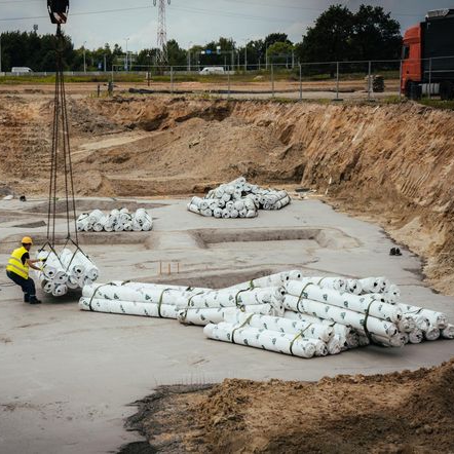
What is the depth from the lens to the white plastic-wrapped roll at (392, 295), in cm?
1487.5
